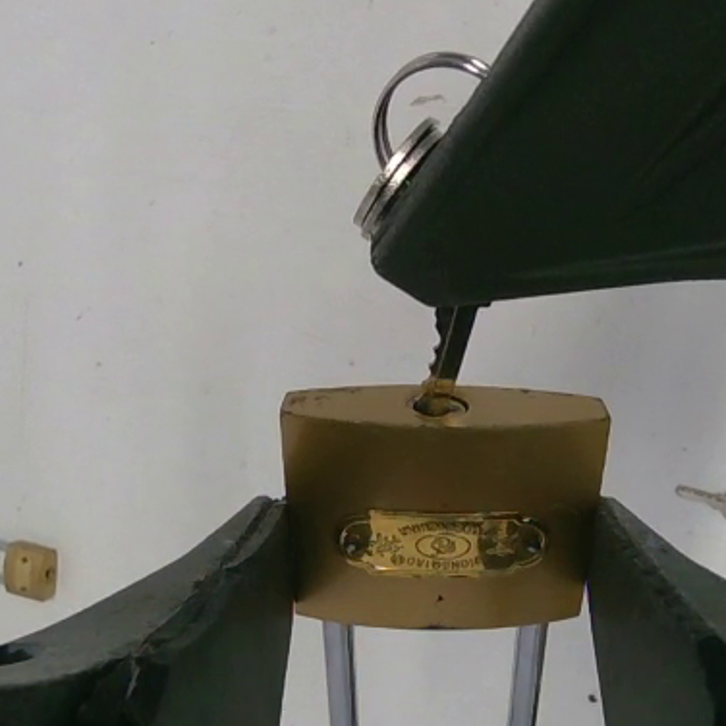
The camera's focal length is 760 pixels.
Would the brass padlock at x=437, y=522 go between two walls 120 mm apart?
A. Yes
B. No
A
